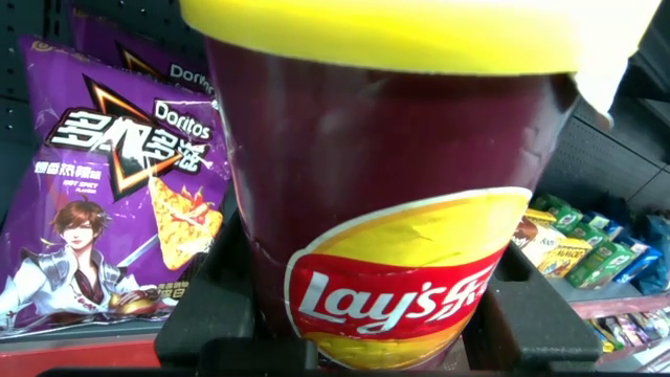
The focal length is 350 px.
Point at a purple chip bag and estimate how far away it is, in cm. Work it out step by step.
Position in the image: (117, 202)
Opposite edges: (103, 321), (128, 72)
Apparent size = √((128 - 103)² + (321 - 72)²) = 250 px
Real size ≈ 20.7 cm
Distance = focal length · real size / apparent size = 350 · 20.7 / 250 = 29.0 cm
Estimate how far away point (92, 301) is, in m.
0.263
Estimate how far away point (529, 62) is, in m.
0.042
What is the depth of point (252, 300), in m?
0.081
